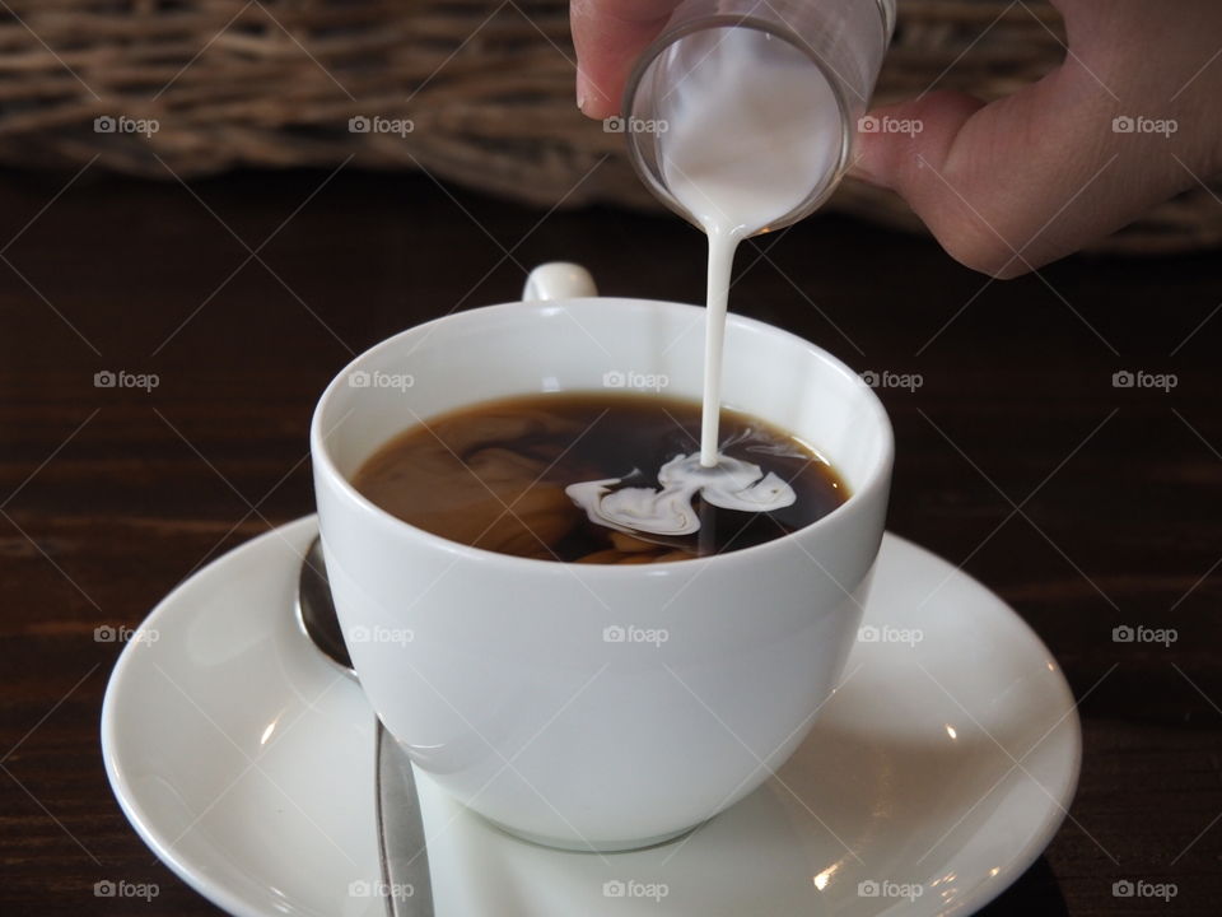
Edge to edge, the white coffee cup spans 81 millimetres.
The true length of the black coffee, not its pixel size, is 77 millimetres.
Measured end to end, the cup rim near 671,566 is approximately 82 millimetres.
